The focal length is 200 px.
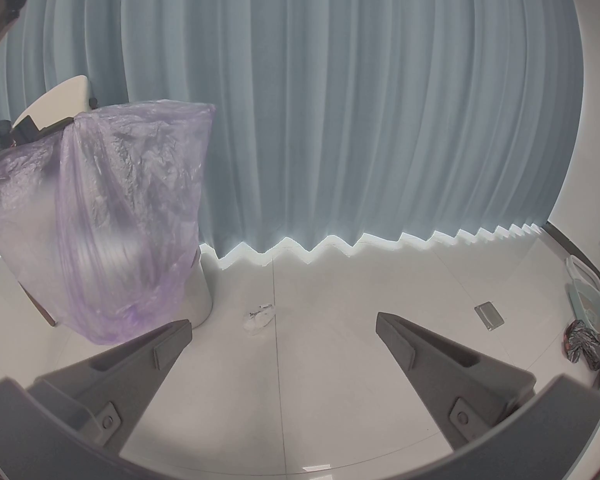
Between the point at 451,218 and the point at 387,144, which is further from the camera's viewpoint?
the point at 451,218

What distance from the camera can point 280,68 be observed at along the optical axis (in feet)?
1.476

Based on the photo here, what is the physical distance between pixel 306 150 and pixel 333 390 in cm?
69.6

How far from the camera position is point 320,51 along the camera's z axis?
0.404m

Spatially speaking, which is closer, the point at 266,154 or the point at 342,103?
the point at 342,103

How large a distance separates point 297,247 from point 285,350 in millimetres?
458

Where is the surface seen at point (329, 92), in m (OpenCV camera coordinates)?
(0.089, -0.414, 0.485)

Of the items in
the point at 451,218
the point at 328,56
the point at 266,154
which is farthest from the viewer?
the point at 451,218

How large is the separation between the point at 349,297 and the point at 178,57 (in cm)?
93.0

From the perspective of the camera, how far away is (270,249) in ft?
2.923

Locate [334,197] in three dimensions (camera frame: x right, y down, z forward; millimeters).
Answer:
(129, -157, 739)

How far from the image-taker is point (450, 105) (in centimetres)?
52.1

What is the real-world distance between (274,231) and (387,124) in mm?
568

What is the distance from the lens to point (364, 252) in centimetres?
88.9

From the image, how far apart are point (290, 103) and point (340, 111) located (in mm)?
152

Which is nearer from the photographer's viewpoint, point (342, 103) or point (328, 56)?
point (328, 56)

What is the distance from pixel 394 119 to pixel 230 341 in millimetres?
865

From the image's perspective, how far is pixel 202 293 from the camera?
22.19 inches

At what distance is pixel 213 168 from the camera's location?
23.50 inches

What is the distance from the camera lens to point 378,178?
69.1cm

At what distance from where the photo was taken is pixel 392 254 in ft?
2.875

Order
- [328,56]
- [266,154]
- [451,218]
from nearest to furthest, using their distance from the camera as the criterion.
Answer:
1. [328,56]
2. [266,154]
3. [451,218]

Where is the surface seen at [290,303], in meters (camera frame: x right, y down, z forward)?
(-0.033, 0.219, 0.685)
